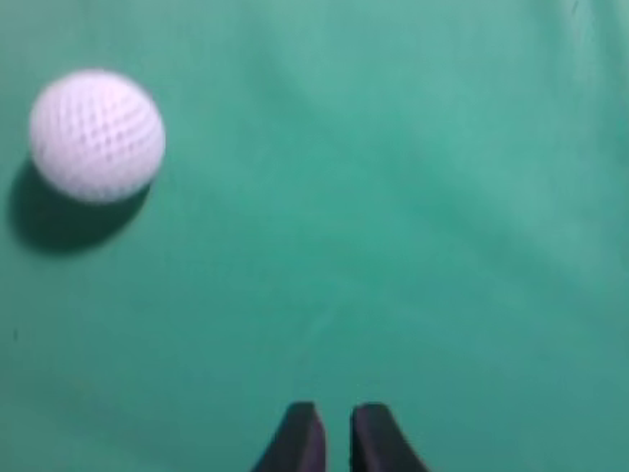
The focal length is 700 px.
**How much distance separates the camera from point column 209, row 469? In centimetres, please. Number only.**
23.1

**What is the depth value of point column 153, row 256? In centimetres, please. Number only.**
23.8

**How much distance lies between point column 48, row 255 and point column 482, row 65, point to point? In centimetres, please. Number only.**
15.8

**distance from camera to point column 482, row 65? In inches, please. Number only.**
9.2

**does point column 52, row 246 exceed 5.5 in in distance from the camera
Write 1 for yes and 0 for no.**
1

